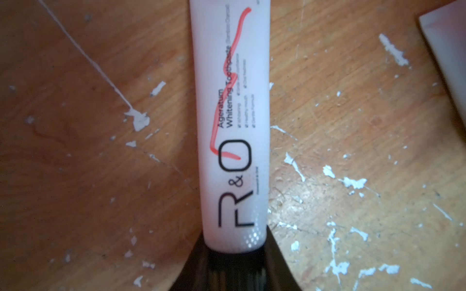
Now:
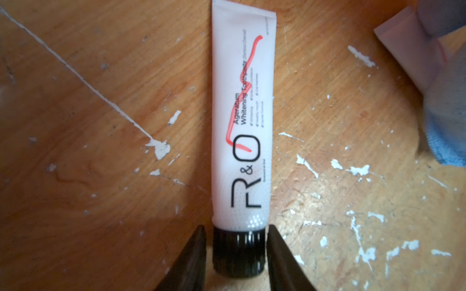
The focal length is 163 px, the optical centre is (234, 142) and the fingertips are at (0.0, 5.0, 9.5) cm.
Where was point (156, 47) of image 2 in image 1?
[147, 3]
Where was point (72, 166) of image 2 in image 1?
[49, 123]
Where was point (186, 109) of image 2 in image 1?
[172, 81]
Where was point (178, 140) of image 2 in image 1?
[159, 114]
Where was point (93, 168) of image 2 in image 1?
[69, 128]
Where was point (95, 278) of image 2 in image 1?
[67, 230]
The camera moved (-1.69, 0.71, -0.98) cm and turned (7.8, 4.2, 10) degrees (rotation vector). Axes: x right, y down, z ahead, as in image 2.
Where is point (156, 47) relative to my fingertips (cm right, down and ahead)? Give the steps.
Match in image 1: (147, 3)
Lens distortion: small
With the camera's turn undone = (147, 3) rotated by (-7.8, -4.2, -10) degrees = (120, 49)
Disparity in x = 120 - 156 = -36 px
Pixels from centre = 120 - 234 = -114 px
Depth = (focal length * move right - pixels from centre * move ahead) / disparity = (163 * (-1.69) - (-114) * (-0.98)) / (-36) = (-275.47 - 111.72) / (-36) = -387.19 / (-36) = 10.8 cm
Right of the camera: about -5.2 cm
Down from the camera: about -5.9 cm
Offset = (right, down, depth) - fingertips = (-5.2, -5.9, 10.8) - (0.0, 5.0, 9.5) = (-5.2, -10.9, 1.3) cm
If I closed now, would that point be between the fingertips? no
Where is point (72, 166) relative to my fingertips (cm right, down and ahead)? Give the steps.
Match in image 1: (49, 123)
Lens distortion: small
With the camera's turn undone = (49, 123) rotated by (-7.8, -4.2, -10) degrees = (19, 181)
Disparity in x = 19 - 72 = -53 px
Pixels from centre = 19 - 234 = -215 px
Depth = (focal length * move right - pixels from centre * move ahead) / disparity = (163 * (-1.69) - (-215) * (-0.98)) / (-53) = (-275.47 - 210.7) / (-53) = -486.17 / (-53) = 9.2 cm
Right of the camera = (x - centre x) * depth / focal length = (72 - 234) * 9.2 / 163 = -9.1 cm
Down from the camera = (y - centre y) * depth / focal length = (166 - 142) * 9.2 / 163 = 1.4 cm
Offset = (right, down, depth) - fingertips = (-9.1, 1.4, 9.2) - (0.0, 5.0, 9.5) = (-9.1, -3.6, -0.3) cm
If I closed now, would that point be between the fingertips? no
